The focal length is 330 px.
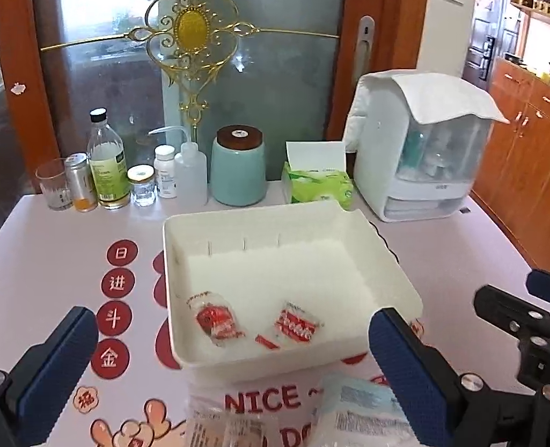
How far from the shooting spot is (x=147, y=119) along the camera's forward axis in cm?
59.9

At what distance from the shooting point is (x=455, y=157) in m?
0.585

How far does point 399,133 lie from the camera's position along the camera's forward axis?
524 millimetres

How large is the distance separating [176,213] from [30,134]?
35.4 cm

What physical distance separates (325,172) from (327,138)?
0.398 feet

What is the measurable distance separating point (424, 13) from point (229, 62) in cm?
42.9

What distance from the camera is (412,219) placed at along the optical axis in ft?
2.186

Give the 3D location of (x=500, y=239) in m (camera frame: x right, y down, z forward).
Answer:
(0.545, 0.040, 0.655)

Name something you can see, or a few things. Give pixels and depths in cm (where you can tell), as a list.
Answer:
- white organiser (425, 155): 58.3 cm
- teal canister (239, 166): 58.1 cm
- green tissue pack (318, 179): 62.7 cm
- white-blue packet (361, 412): 31.0 cm
- white rectangular bin (363, 261): 52.2 cm
- glass (53, 184)

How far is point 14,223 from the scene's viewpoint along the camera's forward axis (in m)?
0.522

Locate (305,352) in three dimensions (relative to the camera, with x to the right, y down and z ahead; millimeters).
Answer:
(36, 142, 346)

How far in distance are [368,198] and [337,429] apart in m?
0.468

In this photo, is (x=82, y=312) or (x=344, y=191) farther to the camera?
(x=344, y=191)

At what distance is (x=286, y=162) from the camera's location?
2.160 ft

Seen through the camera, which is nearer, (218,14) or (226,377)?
(226,377)

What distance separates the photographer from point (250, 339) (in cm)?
41.9

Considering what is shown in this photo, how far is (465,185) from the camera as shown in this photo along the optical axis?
0.615 meters

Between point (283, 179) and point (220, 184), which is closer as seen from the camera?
point (220, 184)
